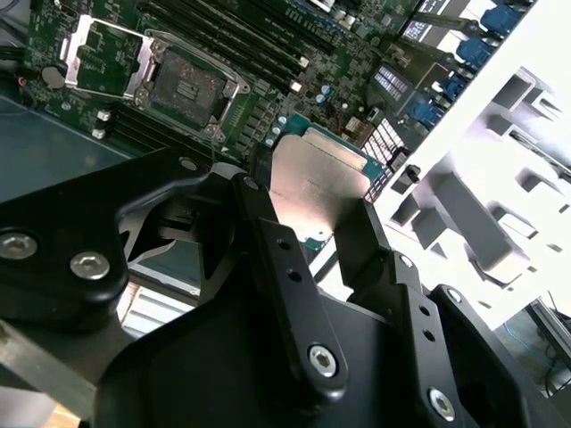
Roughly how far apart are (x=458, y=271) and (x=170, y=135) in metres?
0.397

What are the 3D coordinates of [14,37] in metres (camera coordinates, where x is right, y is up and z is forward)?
(-0.250, 0.163, 0.326)

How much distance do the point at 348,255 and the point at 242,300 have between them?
7.4 cm

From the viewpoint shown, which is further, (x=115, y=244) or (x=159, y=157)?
(x=159, y=157)

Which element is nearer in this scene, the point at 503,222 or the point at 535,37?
the point at 535,37

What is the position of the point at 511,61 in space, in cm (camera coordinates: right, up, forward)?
(11.5, 7.6, 17.7)

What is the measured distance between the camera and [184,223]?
4.11 inches

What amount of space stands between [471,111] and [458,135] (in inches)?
0.56

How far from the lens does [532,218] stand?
16.31 inches

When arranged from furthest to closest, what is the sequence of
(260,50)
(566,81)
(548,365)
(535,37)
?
(548,365) → (566,81) → (260,50) → (535,37)

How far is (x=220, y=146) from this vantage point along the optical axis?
363 mm

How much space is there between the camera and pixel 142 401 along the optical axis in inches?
1.98

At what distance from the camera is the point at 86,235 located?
69mm

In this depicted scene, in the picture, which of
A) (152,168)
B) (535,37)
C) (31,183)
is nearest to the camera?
(152,168)

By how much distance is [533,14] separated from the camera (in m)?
0.167

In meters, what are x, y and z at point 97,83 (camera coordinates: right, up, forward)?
(-0.177, 0.122, 0.333)

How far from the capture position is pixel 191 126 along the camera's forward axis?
35.1 cm

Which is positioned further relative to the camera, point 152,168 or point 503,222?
point 503,222

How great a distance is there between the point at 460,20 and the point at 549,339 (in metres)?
1.279

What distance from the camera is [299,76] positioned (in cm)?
30.8

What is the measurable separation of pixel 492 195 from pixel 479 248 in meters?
0.130

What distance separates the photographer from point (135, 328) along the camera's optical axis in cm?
54.5

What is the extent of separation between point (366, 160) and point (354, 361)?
0.087m
